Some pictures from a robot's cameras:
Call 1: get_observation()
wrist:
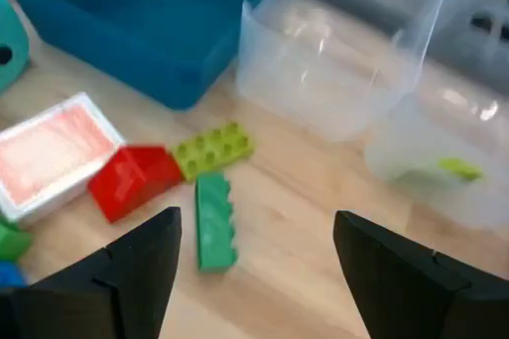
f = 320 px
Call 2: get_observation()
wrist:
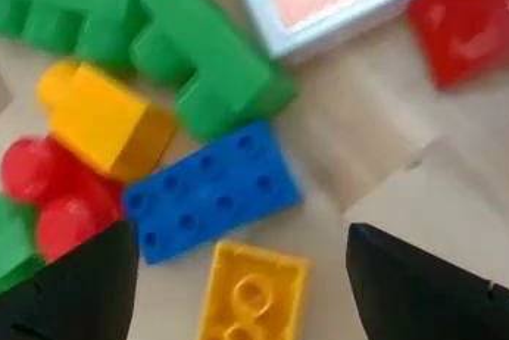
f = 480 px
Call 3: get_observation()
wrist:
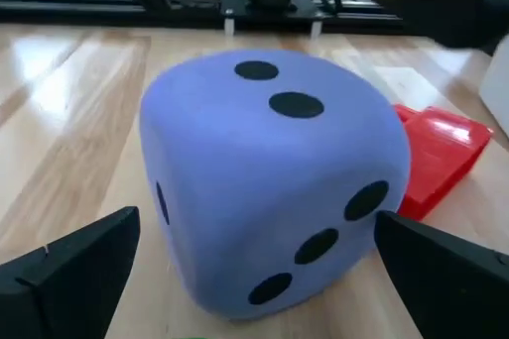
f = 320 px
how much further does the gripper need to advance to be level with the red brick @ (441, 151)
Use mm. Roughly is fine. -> Estimated 67 mm.
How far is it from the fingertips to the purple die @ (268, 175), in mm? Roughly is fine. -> I estimate 34 mm.
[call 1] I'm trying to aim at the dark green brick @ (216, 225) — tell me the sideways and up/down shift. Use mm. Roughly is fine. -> Correction is 19 mm to the left and 53 mm down.
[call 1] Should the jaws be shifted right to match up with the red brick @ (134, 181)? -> No.
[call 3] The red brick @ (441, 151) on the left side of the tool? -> No.
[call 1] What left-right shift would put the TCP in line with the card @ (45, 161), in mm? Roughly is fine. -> My estimate is 140 mm to the left.
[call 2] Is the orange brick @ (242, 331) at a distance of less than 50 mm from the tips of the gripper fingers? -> No.
